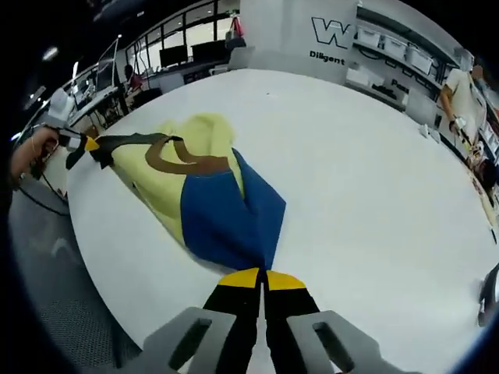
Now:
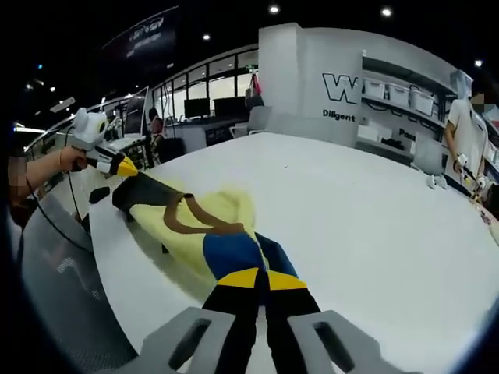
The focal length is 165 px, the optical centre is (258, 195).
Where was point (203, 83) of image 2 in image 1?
[180, 32]
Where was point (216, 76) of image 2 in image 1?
[193, 24]
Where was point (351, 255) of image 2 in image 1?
[346, 178]
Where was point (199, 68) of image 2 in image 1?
[175, 19]
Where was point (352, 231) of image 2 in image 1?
[345, 155]
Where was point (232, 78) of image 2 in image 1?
[211, 23]
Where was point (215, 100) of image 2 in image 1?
[193, 47]
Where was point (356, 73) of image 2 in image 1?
[349, 20]
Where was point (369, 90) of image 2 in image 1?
[362, 37]
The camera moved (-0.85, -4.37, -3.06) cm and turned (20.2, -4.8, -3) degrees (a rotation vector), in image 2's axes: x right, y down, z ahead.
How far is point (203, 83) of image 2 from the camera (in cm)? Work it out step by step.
In image 1: (180, 32)
Lens distortion: too large to triangulate
Depth by eye ≈ 360.3 cm
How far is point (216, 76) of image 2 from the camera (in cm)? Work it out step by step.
In image 1: (193, 24)
Lens distortion: too large to triangulate
Depth by eye ≈ 333.8 cm
